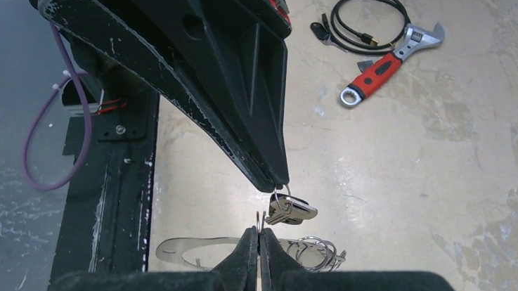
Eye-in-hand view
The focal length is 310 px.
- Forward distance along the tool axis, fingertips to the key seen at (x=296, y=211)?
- 1.2 cm
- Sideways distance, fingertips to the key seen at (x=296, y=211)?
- 1.9 cm right
